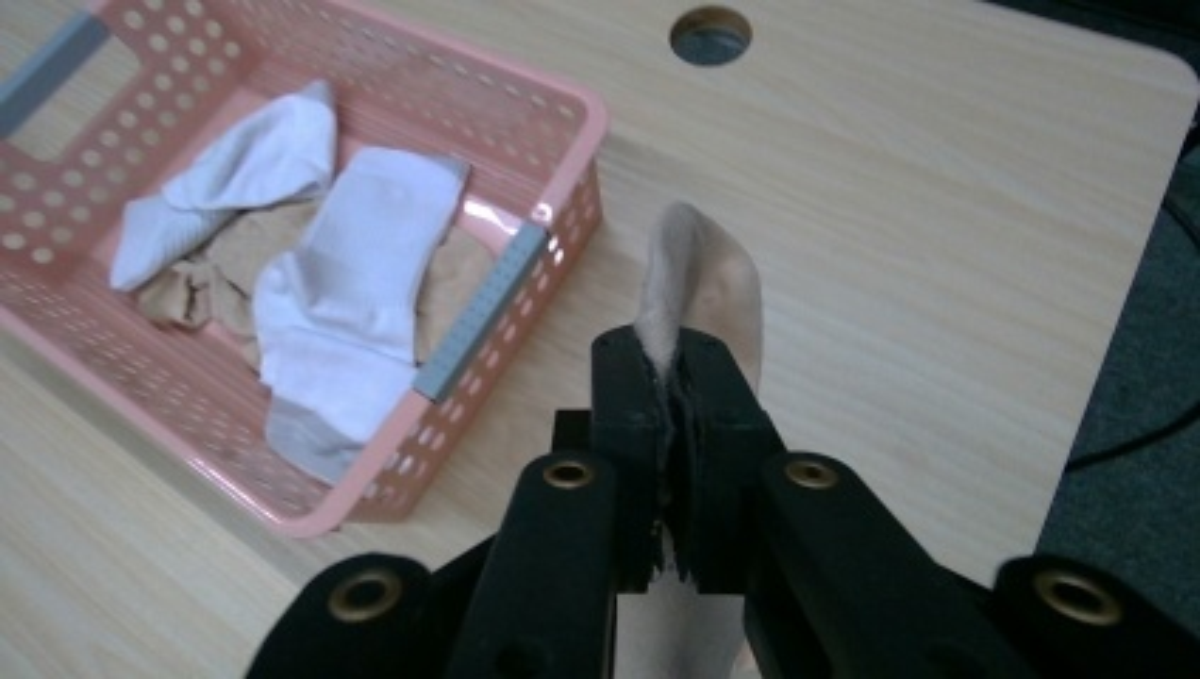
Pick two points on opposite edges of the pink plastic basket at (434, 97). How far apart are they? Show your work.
Physical size ≈ 29.2 cm
Opposite edges: (40, 53), (508, 360)
Apparent size = √((508 - 40)² + (360 - 53)²) = 560 px
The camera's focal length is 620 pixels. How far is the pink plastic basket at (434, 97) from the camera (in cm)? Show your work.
Depth = focal length · physical size / apparent size = 620 · 29.2 / 560 = 32.3 cm
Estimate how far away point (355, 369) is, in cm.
30.7
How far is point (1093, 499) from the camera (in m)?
0.74
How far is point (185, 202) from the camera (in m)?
0.34
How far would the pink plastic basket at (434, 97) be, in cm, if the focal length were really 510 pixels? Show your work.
Depth = focal length · physical size / apparent size = 510 · 29.2 / 560 = 26.6 cm
